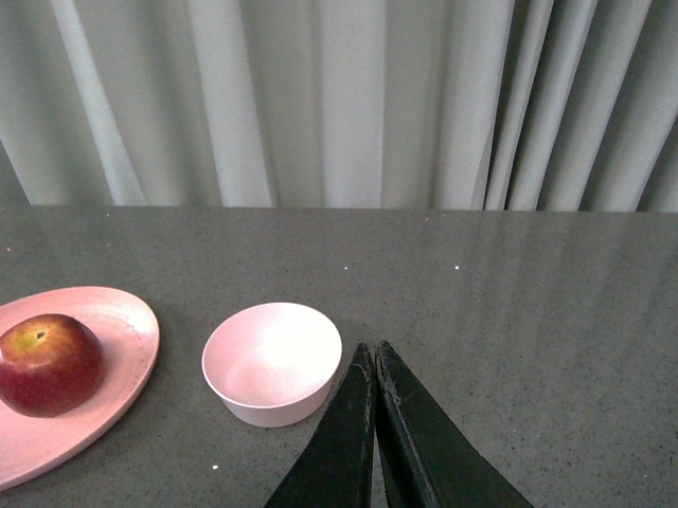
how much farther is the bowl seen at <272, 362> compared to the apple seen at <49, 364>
approx. 7.5 cm
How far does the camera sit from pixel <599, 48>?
approx. 53.7 cm
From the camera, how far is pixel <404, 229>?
approx. 65.3 cm
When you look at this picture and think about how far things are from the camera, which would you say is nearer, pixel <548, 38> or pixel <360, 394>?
pixel <360, 394>
